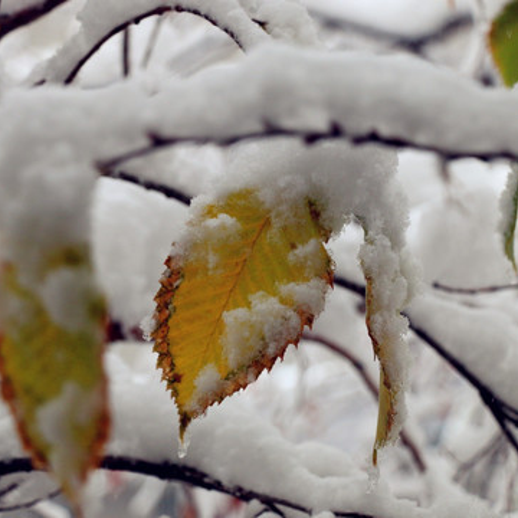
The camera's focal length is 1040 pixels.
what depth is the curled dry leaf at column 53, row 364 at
about 23.8 cm
